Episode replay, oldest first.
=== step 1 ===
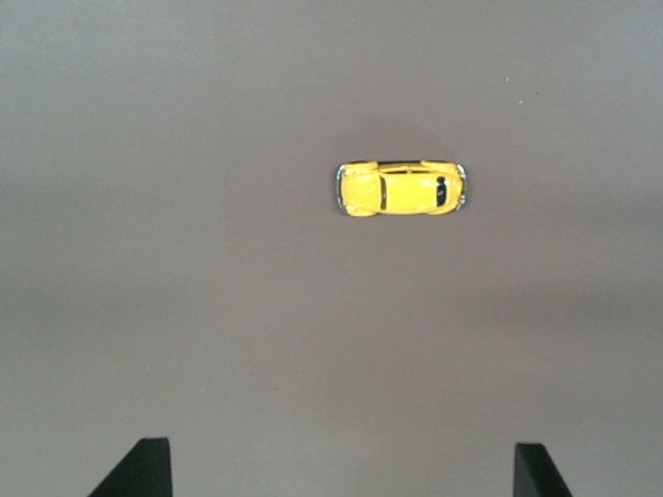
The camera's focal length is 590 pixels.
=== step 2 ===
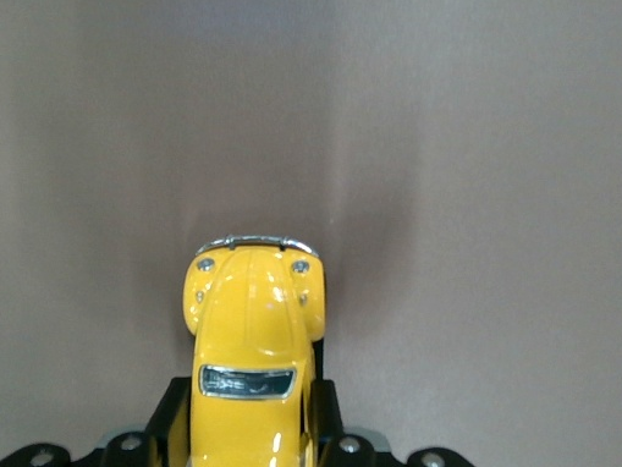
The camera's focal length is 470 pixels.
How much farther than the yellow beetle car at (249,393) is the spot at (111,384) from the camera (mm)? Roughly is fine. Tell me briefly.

Around 43 millimetres deeper.

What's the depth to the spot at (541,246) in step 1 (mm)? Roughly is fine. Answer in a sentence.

The depth is 529 millimetres.

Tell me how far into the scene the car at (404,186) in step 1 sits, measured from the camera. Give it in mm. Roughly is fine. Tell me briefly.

484 millimetres from the camera.

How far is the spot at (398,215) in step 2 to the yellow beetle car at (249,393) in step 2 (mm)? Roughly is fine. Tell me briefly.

Approximately 77 millimetres.

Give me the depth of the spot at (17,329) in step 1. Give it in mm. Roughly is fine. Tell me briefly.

About 604 millimetres from the camera.

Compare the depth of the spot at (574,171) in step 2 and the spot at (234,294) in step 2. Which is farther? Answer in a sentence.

The spot at (574,171) in step 2 is further away.

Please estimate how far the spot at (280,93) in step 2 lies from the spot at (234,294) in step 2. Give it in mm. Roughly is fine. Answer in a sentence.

It's about 69 millimetres.

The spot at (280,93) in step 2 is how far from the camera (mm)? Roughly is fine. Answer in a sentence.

It's about 159 millimetres away.

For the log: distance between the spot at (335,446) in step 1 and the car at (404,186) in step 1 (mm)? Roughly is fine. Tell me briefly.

approx 291 millimetres

